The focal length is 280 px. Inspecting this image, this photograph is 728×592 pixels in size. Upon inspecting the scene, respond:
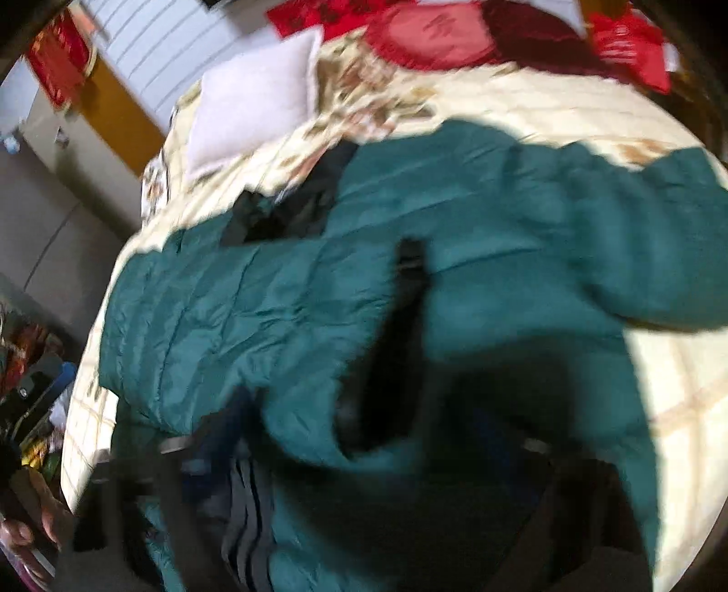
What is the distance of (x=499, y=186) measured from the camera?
0.150 meters

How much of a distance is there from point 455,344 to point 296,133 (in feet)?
1.792

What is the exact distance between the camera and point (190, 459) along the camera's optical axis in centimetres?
6.1

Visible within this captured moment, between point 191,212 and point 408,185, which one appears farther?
point 191,212

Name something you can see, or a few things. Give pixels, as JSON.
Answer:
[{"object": "sleeve", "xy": [637, 237]}]

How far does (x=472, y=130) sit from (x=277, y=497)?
29.8 cm

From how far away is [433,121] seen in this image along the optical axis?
0.305 meters

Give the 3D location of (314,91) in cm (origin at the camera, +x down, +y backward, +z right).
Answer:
(-54.0, -52.4, -9.3)

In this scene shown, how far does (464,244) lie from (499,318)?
0.049m

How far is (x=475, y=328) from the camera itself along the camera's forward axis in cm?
12.2

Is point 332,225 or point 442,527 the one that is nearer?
point 442,527

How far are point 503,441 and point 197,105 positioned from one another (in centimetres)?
104.0

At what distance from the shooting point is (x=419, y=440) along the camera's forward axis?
11.1cm

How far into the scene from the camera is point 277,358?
5.73 inches

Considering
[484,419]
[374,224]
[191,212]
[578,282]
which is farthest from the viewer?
[191,212]

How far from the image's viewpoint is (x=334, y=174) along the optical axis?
24.0cm

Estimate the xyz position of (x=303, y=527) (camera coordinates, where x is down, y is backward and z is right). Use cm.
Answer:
(10.6, -10.5, -2.4)

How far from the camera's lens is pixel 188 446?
0.065 meters
